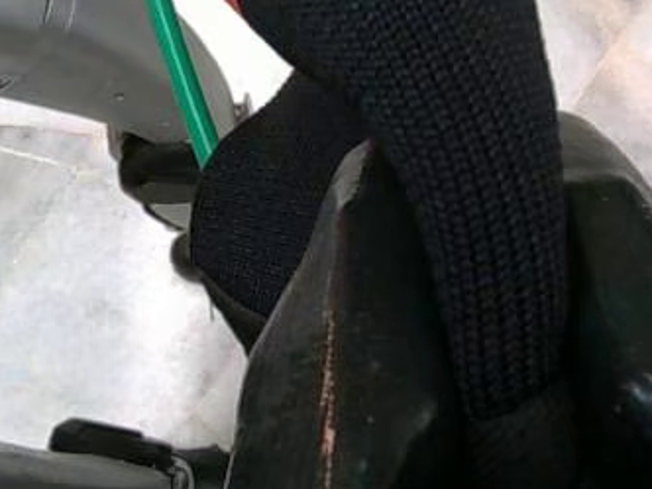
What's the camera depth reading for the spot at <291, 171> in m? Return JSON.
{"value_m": 0.110}
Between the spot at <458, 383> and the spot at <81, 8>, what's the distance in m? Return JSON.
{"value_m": 0.331}
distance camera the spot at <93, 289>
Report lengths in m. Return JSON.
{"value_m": 0.915}
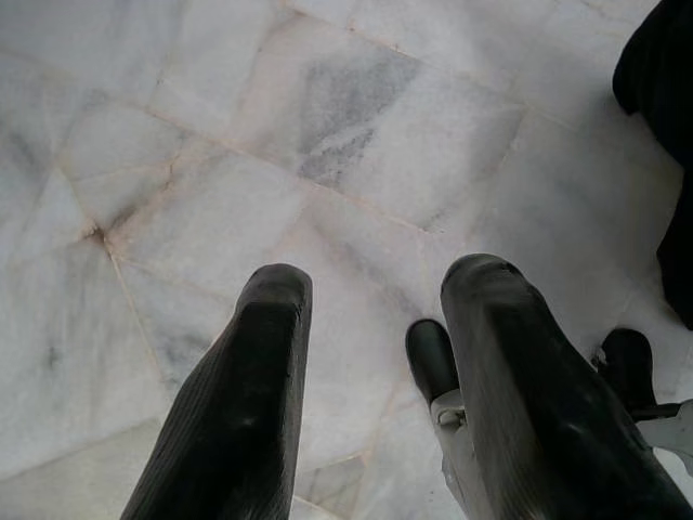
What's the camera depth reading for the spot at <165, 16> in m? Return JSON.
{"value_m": 0.724}
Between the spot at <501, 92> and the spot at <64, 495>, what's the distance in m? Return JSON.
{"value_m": 0.947}
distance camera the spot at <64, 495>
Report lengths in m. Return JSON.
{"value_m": 0.699}
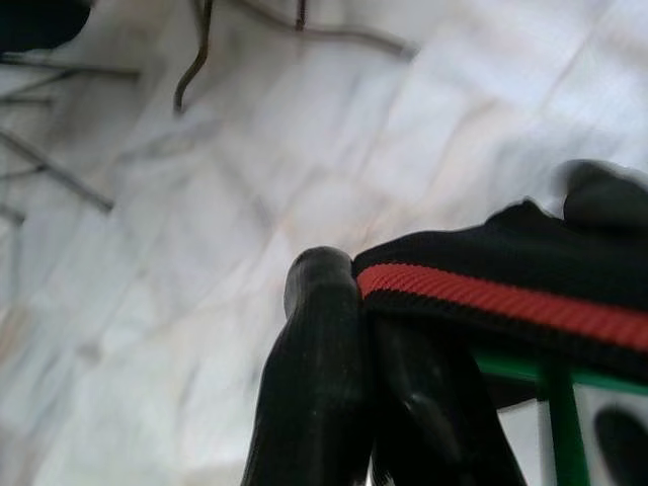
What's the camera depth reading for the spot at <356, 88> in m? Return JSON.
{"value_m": 0.875}
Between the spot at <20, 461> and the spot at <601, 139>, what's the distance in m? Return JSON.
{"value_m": 1.459}
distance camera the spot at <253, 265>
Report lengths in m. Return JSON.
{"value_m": 0.883}
